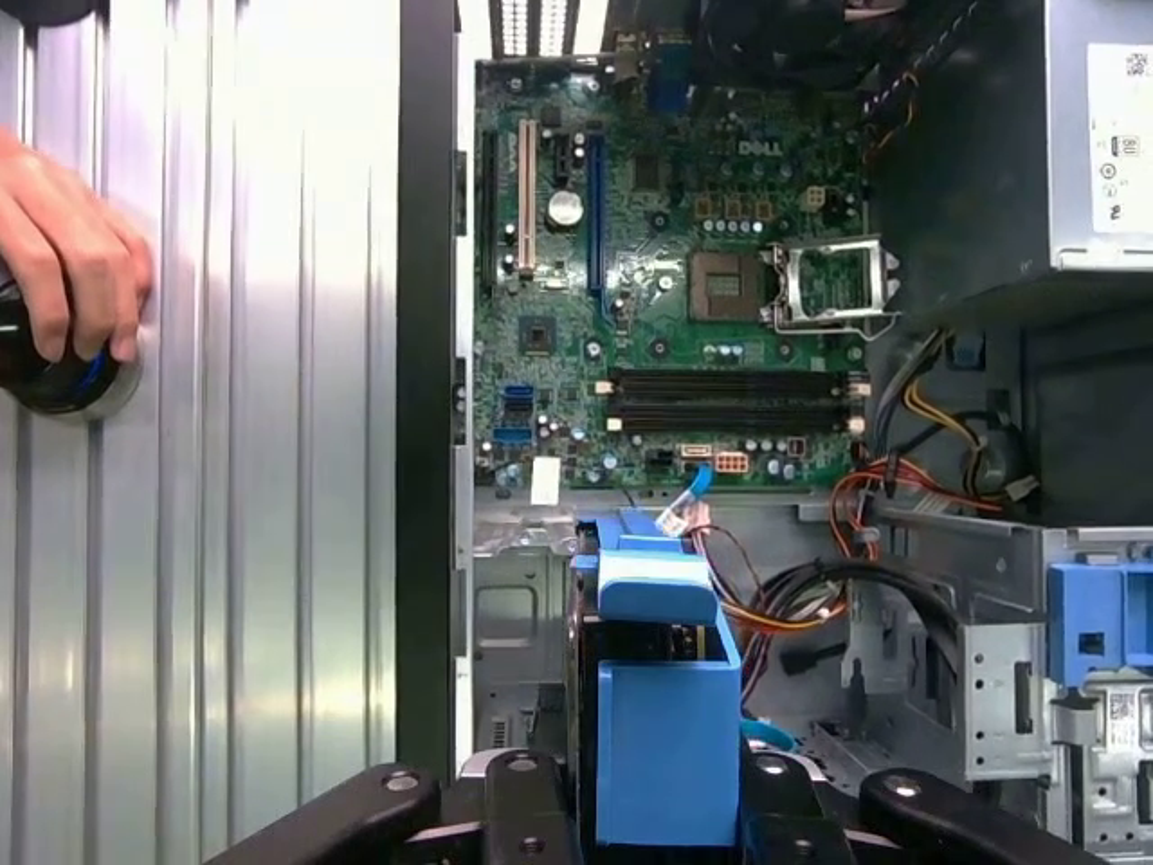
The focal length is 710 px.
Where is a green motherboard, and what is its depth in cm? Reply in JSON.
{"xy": [635, 361], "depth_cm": 41.9}
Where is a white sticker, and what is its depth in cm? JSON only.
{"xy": [1119, 67], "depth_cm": 29.2}
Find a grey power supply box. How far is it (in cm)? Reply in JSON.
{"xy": [1015, 197], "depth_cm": 30.9}
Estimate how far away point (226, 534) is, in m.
0.415
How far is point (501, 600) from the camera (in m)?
0.423
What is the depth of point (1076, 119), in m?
0.290
